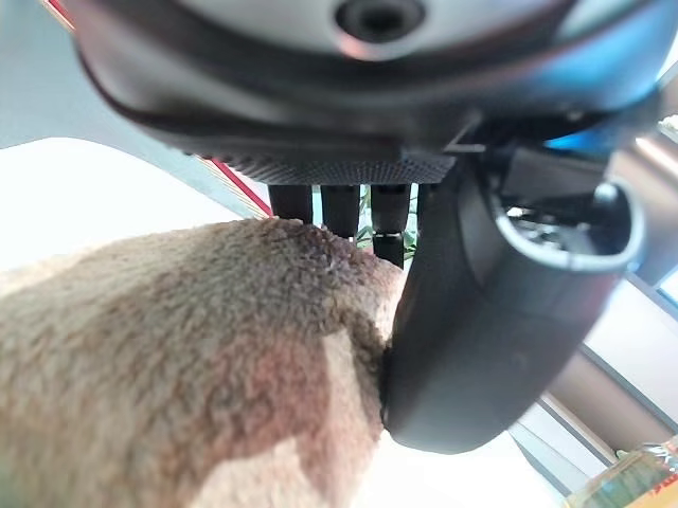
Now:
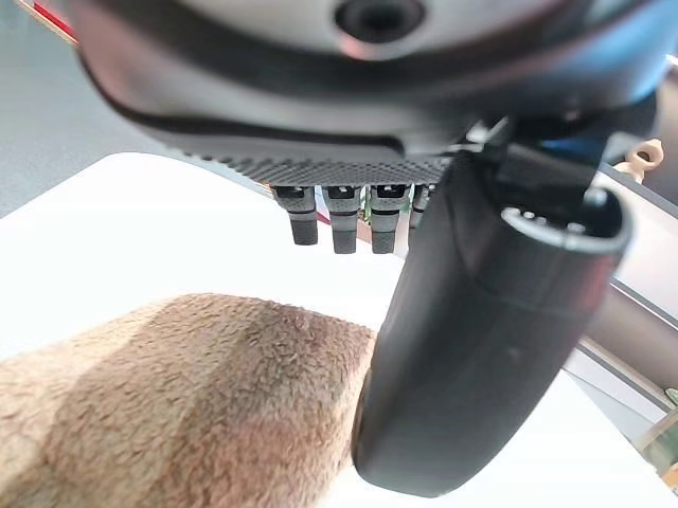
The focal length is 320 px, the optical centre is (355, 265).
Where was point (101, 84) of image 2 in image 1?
on the gripper
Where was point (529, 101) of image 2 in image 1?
on the gripper
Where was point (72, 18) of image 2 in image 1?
on the gripper
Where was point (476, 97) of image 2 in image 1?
on the gripper
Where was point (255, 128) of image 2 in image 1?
on the gripper
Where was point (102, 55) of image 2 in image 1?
on the gripper
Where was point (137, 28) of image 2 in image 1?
on the gripper
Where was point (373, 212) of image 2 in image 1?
on the gripper
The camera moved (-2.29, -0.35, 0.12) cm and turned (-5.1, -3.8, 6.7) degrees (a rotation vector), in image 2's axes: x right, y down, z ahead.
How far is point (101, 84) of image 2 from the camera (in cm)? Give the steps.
Match in image 1: it moves with the camera, so can't triangulate
Estimated depth ≈ 5.0 cm
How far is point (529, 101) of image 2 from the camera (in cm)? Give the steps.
Match in image 1: it moves with the camera, so can't triangulate
Estimated depth ≈ 4.6 cm
